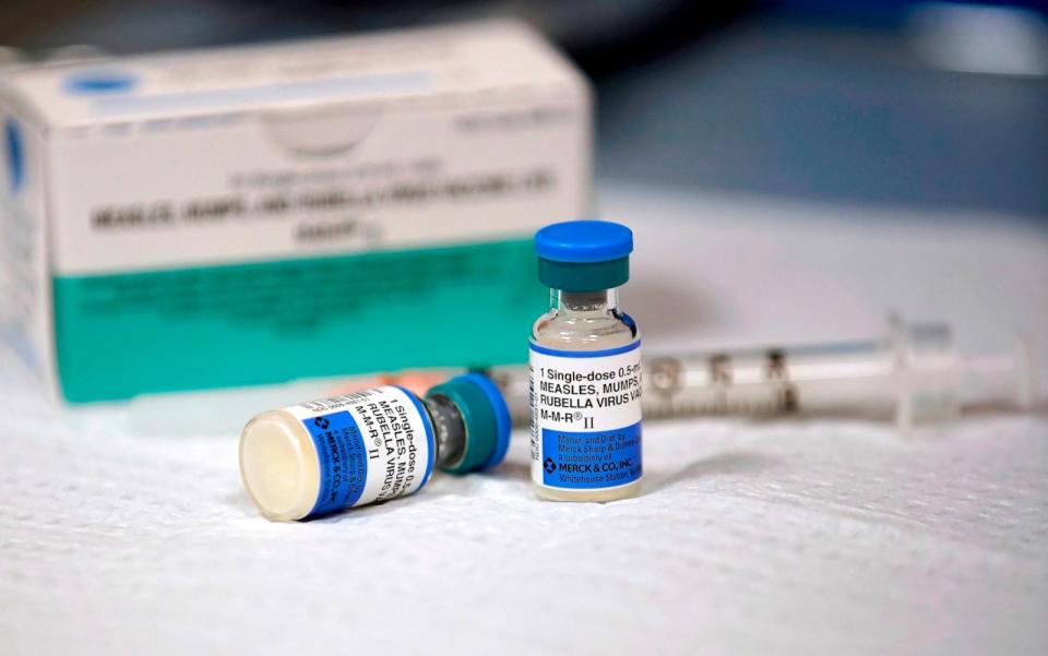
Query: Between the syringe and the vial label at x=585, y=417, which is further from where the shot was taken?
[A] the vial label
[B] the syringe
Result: B
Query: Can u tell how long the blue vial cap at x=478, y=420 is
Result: 0.014 m
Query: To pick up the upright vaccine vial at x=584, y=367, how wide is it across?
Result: 0.015 m
